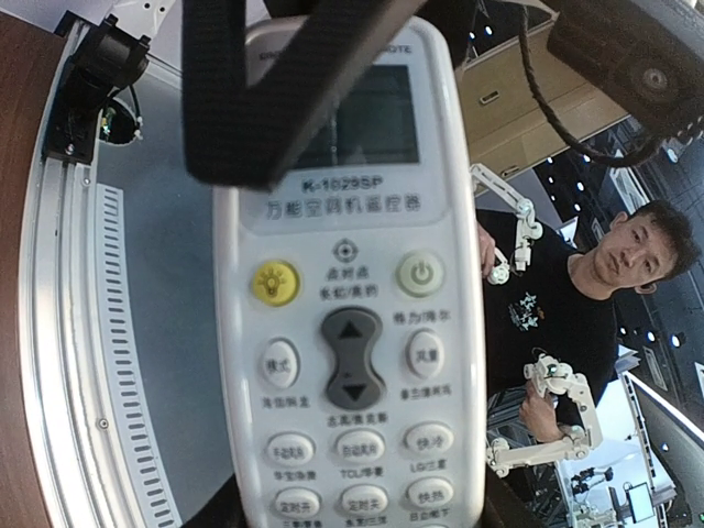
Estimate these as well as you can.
What is the distance between the spot at pixel (217, 366) and the spot at pixel (237, 295), measured point to point?
1. 23.2 centimetres
2. 13.4 centimetres
3. 40.2 centimetres
3
Which is at a greater distance from the camera, the spot at pixel (78, 418) or the spot at pixel (217, 366)?
1. the spot at pixel (78, 418)
2. the spot at pixel (217, 366)
2
Determine whether the spot at pixel (237, 295) is located at a distance greater than 3 centimetres from the camera.
1. Yes
2. No
1
Let me know the depth of the spot at pixel (65, 299).
1. 28.3 centimetres
2. 16.9 centimetres
1
Could you estimate how far the spot at pixel (139, 222) is from the camera?
1. 22.0 centimetres
2. 12.1 centimetres
3. 40.1 centimetres
4. 73.0 centimetres
3
Which of the spot at pixel (262, 281) and the spot at pixel (682, 244) is at the greater distance from the camera?
1. the spot at pixel (682, 244)
2. the spot at pixel (262, 281)
1
Measure the spot at pixel (682, 244) to the spot at pixel (78, 418), straight line.
1. 463.5 centimetres
2. 105.6 centimetres
3. 971.1 centimetres
4. 221.3 centimetres
2
